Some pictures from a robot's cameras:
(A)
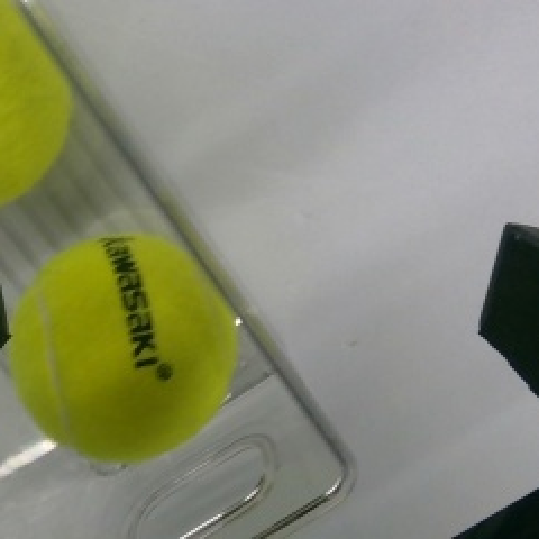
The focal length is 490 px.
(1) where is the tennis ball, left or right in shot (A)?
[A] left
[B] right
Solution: [A]
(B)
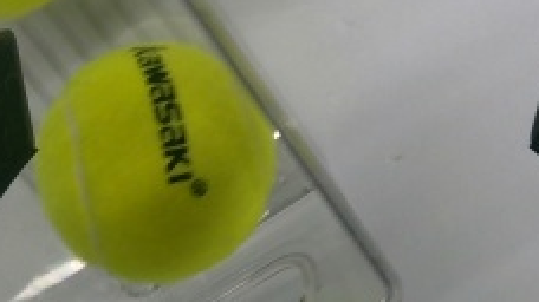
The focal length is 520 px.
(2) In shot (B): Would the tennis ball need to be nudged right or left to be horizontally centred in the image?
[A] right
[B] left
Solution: [A]
